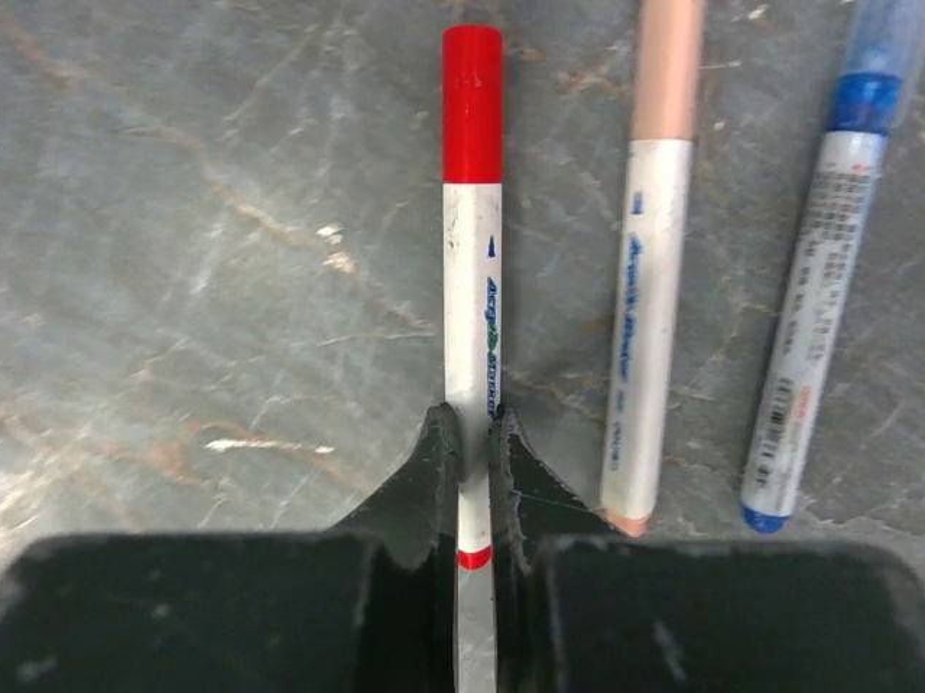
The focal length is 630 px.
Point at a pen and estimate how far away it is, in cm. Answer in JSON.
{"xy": [630, 441], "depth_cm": 14.6}
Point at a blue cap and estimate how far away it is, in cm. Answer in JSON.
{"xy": [766, 523], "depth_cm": 14.8}
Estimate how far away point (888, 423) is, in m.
0.150
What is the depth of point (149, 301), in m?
0.155
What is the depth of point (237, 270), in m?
0.151
